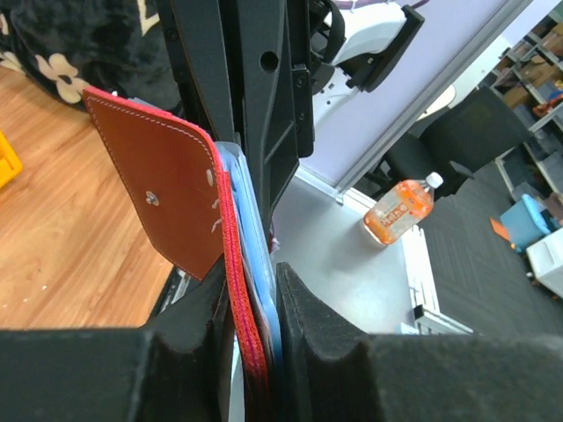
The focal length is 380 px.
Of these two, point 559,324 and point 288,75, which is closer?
point 288,75

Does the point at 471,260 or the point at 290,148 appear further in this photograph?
the point at 471,260

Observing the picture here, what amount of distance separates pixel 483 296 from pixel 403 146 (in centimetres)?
125.9

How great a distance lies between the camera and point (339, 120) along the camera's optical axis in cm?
87.7

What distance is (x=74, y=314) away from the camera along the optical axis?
18.40 inches

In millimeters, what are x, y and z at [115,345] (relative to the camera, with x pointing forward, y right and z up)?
(34, -16, -13)

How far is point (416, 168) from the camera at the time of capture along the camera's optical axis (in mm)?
2398

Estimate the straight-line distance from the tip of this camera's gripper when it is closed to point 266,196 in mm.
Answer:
30

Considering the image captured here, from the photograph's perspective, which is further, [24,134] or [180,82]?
[24,134]

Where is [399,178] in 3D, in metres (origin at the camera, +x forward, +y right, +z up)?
(2.338, 0.711, 0.199)

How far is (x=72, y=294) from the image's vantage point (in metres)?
0.48

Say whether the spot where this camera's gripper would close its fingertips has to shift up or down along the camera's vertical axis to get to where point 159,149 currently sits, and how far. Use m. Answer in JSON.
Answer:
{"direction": "up", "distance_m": 0.043}

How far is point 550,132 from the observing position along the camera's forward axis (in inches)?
184.64

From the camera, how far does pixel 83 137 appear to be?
2.145ft

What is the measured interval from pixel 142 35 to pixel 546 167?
5.05 meters

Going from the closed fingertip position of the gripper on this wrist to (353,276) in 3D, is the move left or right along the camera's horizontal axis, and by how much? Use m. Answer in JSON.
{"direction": "right", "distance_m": 0.160}

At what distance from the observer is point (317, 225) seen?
0.86 metres

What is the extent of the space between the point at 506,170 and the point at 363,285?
5027 millimetres

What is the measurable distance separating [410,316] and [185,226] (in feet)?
2.53

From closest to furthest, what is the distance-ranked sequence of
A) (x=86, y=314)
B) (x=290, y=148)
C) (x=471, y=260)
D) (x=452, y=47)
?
(x=290, y=148), (x=86, y=314), (x=452, y=47), (x=471, y=260)

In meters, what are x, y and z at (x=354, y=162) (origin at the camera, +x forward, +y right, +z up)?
(0.942, 0.176, 0.119)

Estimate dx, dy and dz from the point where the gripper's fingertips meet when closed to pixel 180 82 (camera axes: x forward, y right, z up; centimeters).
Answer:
(4.0, -4.2, 8.5)

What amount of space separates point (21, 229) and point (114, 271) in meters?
0.14

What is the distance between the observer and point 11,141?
22.56 inches

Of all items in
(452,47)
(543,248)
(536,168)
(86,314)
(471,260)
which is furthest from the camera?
(536,168)

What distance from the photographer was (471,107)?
2.62m

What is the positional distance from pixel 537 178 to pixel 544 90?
131.0 cm
